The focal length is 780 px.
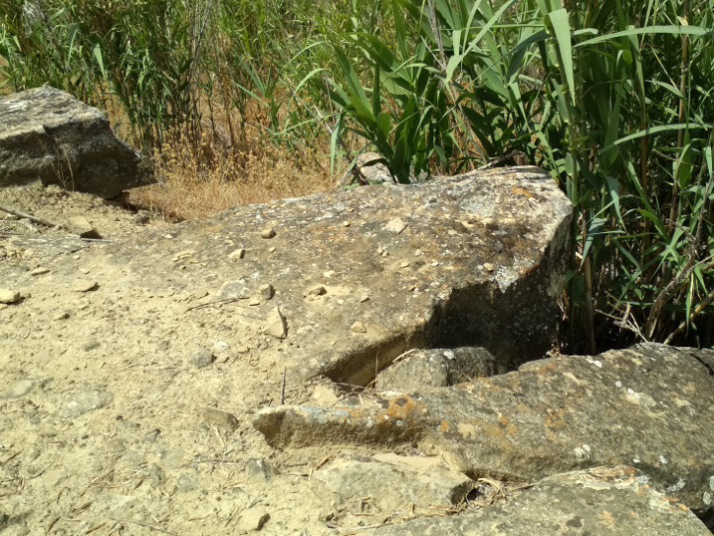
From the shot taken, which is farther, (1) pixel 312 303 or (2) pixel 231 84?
(2) pixel 231 84

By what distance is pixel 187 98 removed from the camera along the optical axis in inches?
192

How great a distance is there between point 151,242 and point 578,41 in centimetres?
153

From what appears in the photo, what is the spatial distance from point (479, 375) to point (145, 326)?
0.95 m

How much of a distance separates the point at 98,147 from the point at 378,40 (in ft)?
5.61

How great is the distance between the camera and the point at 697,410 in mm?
2074

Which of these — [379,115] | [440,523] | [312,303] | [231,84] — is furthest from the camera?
[231,84]

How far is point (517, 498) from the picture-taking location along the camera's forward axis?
5.43 ft

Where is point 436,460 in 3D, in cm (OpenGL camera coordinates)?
(18, -44, -177)

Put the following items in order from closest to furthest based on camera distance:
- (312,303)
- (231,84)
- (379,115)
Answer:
(312,303) < (379,115) < (231,84)

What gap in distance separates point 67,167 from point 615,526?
119 inches

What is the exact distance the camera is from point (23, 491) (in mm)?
1696

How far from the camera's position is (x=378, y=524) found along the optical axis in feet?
5.23

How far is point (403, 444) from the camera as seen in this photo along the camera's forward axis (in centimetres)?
181

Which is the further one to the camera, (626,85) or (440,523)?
(626,85)

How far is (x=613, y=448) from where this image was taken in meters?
1.86

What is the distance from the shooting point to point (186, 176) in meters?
4.57

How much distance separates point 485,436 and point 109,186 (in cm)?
273

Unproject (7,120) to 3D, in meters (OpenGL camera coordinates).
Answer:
(-1.64, 0.69, -3.72)

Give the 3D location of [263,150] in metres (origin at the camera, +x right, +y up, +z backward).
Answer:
(-0.58, 0.73, -4.91)

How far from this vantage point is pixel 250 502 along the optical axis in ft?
5.46

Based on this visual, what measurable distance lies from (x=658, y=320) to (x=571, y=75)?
107 centimetres
